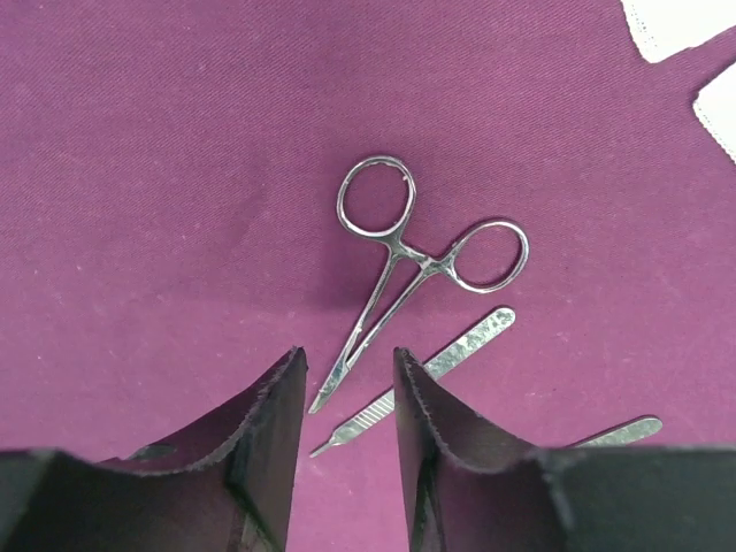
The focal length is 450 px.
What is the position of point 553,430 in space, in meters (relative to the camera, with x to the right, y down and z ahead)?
(0.077, 0.065, 0.193)

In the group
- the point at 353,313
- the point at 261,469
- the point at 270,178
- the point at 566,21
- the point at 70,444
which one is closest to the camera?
the point at 261,469

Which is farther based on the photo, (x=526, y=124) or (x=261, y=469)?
(x=526, y=124)

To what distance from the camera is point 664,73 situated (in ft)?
0.369

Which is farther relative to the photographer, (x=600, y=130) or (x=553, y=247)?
(x=553, y=247)

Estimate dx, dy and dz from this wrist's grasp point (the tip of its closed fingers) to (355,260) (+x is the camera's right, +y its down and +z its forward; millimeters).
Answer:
(2, -31, 4)

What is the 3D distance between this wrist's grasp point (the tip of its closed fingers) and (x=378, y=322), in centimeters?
2.2

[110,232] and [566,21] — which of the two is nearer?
[566,21]

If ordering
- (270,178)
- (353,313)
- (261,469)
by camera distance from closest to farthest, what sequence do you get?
(261,469) < (270,178) < (353,313)

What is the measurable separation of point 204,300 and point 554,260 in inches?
4.97

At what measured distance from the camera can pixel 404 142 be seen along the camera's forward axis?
0.129 meters

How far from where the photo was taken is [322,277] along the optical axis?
15.8cm

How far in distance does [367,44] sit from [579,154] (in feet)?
0.216

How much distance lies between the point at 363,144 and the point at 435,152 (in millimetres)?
21

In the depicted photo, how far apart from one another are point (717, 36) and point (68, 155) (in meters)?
0.184

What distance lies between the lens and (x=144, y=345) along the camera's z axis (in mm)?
185

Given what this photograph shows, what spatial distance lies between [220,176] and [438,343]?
97mm

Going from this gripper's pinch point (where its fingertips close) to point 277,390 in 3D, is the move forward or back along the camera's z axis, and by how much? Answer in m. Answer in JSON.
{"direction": "back", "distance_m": 0.044}

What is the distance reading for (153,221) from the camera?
15.1cm

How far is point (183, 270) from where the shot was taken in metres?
0.162

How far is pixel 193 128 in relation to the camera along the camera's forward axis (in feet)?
0.432

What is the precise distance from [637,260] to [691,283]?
0.070 ft

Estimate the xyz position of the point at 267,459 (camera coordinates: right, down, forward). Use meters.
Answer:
(-0.020, 0.034, 0.084)

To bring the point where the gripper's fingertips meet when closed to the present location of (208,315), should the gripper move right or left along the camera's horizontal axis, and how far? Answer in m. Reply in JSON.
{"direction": "left", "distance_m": 0.056}

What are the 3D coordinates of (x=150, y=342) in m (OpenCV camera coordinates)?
(-0.093, 0.026, 0.184)

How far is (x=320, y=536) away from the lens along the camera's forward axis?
263 mm

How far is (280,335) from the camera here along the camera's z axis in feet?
0.574
